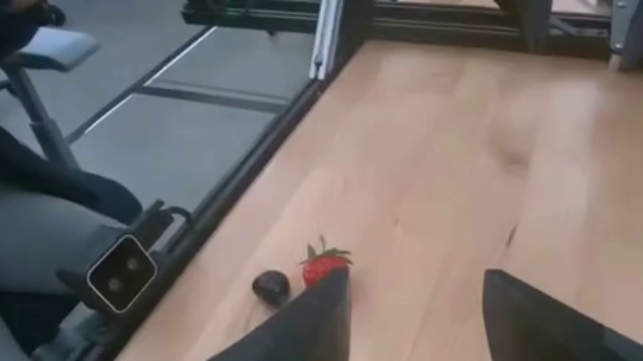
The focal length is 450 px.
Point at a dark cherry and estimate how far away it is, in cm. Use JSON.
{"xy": [271, 283], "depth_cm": 30.9}
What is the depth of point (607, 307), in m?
0.294
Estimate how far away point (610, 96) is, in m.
0.455
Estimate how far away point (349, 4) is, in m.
0.557
